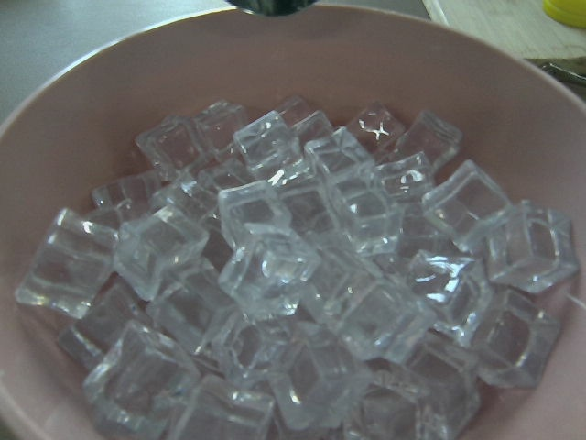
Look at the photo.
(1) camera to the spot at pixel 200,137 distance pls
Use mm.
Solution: 228
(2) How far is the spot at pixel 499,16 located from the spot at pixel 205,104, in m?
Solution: 0.283
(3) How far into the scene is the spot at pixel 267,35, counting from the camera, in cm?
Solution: 21.5
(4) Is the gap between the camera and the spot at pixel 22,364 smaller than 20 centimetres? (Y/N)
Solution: Y.
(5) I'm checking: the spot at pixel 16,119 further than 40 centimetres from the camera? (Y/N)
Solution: N.
